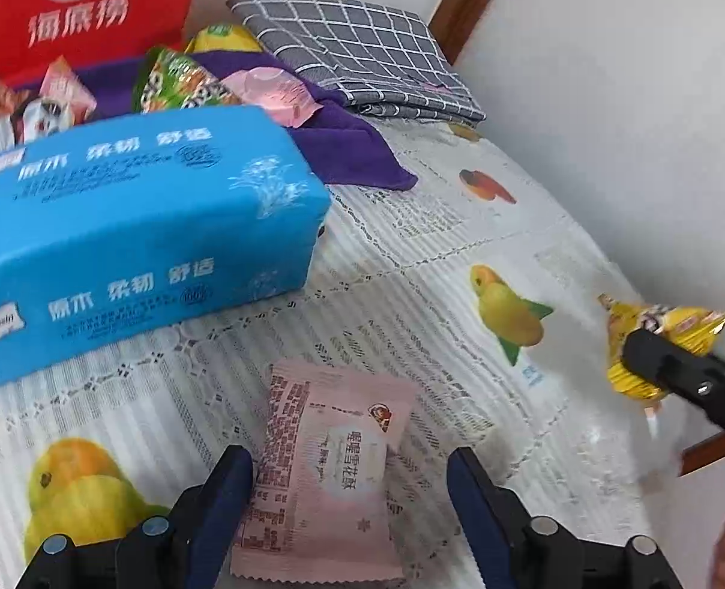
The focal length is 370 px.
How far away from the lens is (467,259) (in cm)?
24.0

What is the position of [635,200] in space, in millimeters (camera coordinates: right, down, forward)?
(422, -168, 451)

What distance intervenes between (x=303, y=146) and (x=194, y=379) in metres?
0.151

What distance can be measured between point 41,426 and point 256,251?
0.107m

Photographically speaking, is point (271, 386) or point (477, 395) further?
point (477, 395)

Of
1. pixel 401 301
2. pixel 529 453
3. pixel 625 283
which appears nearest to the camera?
pixel 529 453

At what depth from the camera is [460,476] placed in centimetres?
9.5

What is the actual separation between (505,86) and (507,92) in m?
0.013

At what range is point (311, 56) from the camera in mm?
319

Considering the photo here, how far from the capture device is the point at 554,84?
1.575 feet

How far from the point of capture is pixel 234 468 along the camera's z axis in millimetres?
90

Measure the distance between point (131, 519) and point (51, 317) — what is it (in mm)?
73

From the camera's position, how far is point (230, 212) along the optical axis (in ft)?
0.378

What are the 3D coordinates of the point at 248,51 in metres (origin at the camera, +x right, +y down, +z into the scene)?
(-0.111, -0.258, 0.310)

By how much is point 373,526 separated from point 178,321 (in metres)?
0.109

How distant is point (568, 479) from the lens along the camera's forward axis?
0.154m

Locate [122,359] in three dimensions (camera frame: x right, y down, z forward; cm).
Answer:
(-9.2, 2.2, 11.9)

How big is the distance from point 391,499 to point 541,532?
0.067m

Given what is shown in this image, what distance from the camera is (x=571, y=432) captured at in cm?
17.5

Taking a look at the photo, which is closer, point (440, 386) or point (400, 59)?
point (440, 386)

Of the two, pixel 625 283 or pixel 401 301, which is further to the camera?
pixel 625 283

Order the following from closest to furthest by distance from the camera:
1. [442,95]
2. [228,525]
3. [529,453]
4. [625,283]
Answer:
[228,525] < [529,453] < [625,283] < [442,95]

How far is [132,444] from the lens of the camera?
0.332 ft
